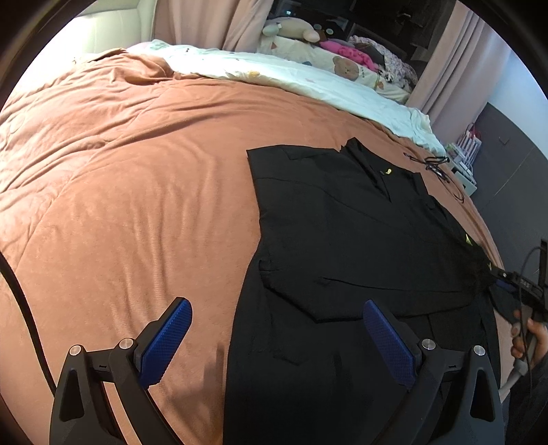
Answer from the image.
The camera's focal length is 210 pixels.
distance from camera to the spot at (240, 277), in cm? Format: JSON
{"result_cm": 20.9}
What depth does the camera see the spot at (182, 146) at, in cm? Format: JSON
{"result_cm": 30.8}
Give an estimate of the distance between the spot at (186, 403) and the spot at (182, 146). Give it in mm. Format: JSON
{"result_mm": 353}
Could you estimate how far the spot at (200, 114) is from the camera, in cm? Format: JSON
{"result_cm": 37.7}
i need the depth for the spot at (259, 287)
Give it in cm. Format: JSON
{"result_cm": 19.2}
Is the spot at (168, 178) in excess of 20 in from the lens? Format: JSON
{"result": false}
